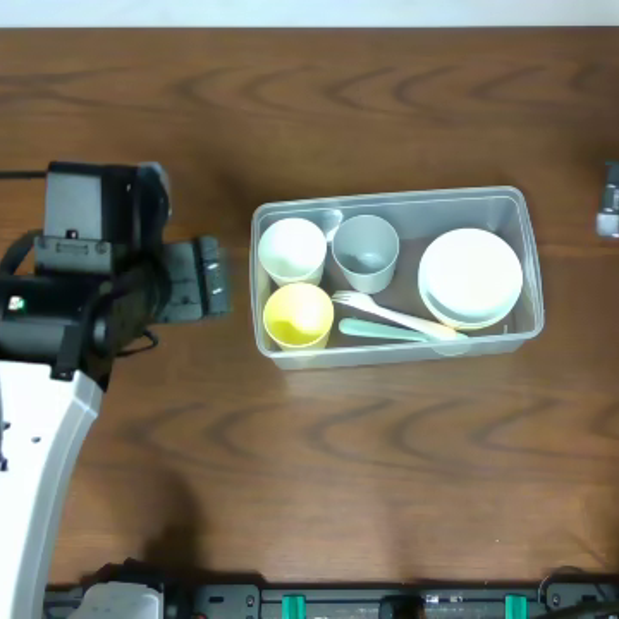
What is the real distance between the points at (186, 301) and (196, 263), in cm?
3.2
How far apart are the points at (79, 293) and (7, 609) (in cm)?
17.4
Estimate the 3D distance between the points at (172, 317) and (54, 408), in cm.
21.0
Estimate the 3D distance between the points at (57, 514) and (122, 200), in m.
0.206
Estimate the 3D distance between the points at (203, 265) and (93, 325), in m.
0.196
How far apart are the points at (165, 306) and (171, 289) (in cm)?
1.5
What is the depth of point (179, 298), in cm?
63.5
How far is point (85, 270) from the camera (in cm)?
50.9
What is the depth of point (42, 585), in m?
0.434
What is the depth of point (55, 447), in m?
0.436
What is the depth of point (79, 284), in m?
0.466
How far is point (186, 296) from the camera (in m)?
0.634
